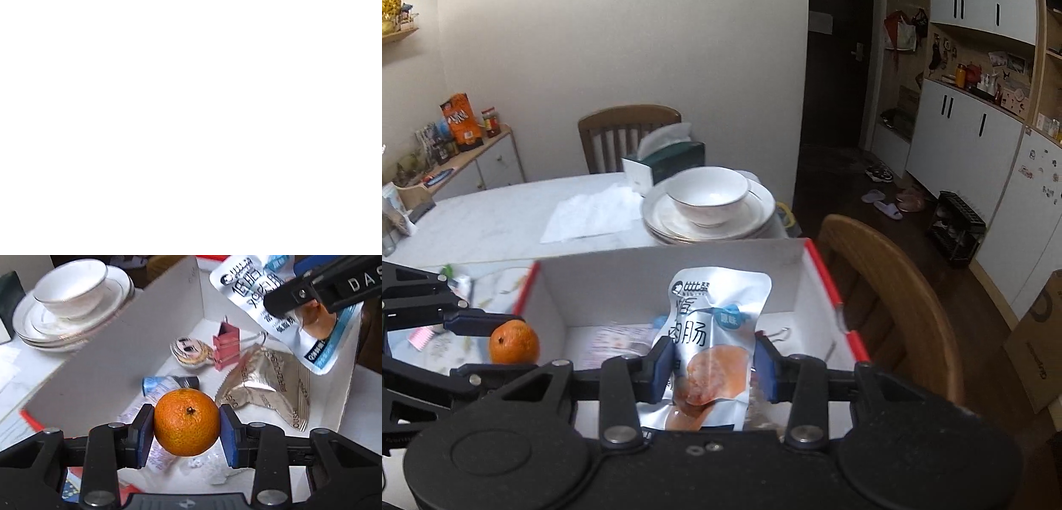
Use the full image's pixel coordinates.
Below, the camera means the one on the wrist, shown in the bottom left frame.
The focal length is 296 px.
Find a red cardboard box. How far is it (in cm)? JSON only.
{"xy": [126, 350], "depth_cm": 30.3}
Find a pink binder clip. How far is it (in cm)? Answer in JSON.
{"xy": [226, 346], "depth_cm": 33.6}
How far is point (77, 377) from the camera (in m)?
0.253
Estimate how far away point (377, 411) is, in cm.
27.6
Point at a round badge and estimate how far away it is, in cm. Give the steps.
Position in the image: (191, 350)
Edge pixels: (172, 353), (213, 353)
Span in pixels = 213 - 172 = 41 px
Physical span ≈ 4.9 cm
Depth = focal length * physical span / span in pixels = 296 * 4.9 / 41 = 35.4 cm
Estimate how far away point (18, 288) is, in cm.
52.6
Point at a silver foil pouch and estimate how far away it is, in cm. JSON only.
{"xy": [268, 389], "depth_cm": 28.5}
